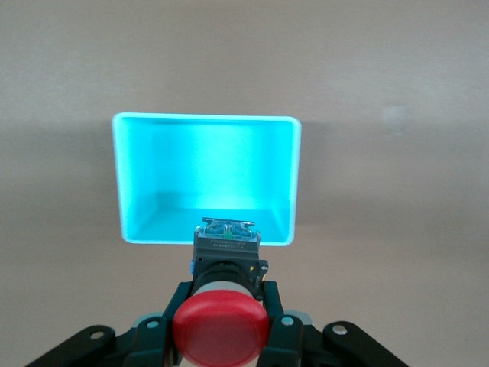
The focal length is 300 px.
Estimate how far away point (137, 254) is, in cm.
33.1
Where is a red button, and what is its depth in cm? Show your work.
Position in the image: (221, 328)
Edge pixels: (173, 328), (268, 328)
Span in pixels = 268 − 173 = 95 px
Real span ≈ 3.7 cm
Depth = focal length × real span ÷ span in pixels = 300 × 3.7 ÷ 95 = 11.7 cm
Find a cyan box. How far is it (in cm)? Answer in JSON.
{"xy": [187, 167], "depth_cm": 30.7}
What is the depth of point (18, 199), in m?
0.312
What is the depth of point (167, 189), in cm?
31.2
